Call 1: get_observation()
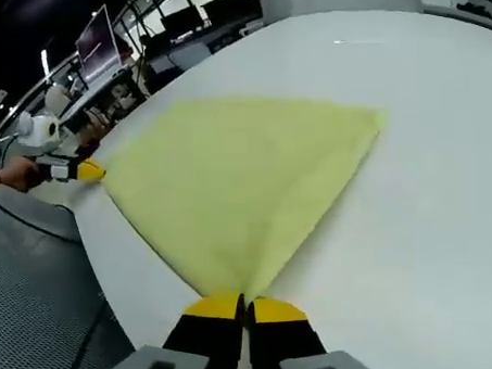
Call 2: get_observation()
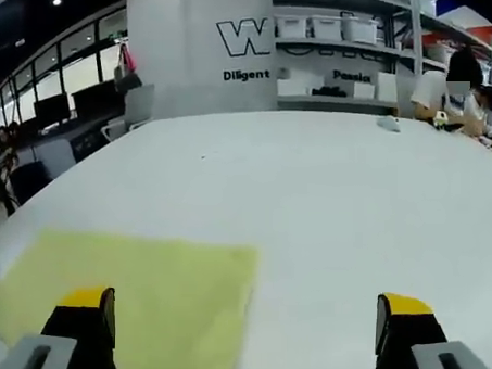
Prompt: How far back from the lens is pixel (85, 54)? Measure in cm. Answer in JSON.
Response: {"result_cm": 274.8}

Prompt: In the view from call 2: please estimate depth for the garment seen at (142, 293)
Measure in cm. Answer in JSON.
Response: {"result_cm": 20.0}

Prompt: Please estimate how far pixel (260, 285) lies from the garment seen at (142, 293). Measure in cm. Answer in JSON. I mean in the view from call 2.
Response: {"result_cm": 12.3}

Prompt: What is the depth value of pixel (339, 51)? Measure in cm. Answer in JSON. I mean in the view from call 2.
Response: {"result_cm": 224.2}

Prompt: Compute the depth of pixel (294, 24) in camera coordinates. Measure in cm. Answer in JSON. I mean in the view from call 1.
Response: {"result_cm": 71.2}

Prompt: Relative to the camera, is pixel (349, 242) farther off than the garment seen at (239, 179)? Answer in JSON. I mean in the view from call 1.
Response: {"result": false}

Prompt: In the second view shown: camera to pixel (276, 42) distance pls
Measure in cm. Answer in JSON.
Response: {"result_cm": 182.8}

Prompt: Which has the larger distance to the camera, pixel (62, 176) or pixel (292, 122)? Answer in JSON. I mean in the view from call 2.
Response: {"result": "pixel (292, 122)"}

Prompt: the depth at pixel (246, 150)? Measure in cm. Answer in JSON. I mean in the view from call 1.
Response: {"result_cm": 22.5}

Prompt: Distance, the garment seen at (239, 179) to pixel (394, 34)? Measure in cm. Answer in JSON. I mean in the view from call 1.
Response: {"result_cm": 52.5}

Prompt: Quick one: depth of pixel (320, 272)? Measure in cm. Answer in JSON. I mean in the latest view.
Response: {"result_cm": 21.6}

